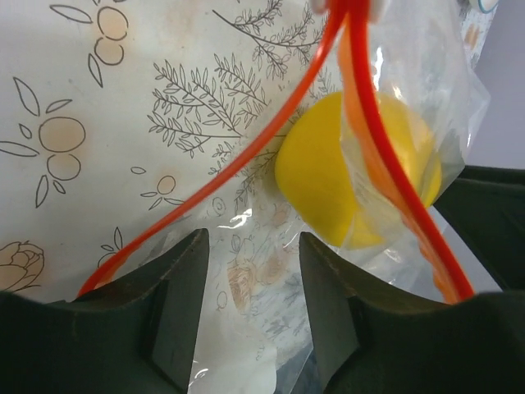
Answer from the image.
1. If the image is cropped to the columns between its left edge and the lemon @ (x=312, y=178)'s center, is the fruit @ (x=61, y=135)'s center inside the crop?
yes
2. A crop window is centered on the fruit @ (x=61, y=135). To re-center it on the lemon @ (x=312, y=178), which way should it slide, right or left?
right
